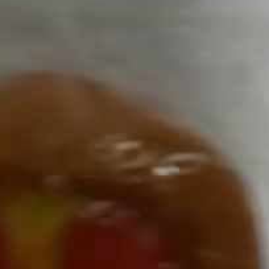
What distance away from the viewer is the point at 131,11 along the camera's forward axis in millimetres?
134

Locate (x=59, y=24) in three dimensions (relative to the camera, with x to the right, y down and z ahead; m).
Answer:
(-0.012, -0.018, 0.132)

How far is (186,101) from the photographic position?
140 mm

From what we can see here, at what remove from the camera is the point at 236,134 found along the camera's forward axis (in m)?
0.14

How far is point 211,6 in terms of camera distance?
0.14 m

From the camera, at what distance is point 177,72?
13.9cm

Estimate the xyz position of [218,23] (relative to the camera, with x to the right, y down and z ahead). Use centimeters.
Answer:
(1.4, -1.9, 13.8)

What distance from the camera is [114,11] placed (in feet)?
0.44

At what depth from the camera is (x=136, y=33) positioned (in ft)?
0.45

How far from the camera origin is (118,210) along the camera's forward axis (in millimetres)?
116

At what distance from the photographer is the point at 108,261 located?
0.12 meters

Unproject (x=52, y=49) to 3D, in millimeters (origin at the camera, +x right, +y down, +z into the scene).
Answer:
(-14, -14, 133)
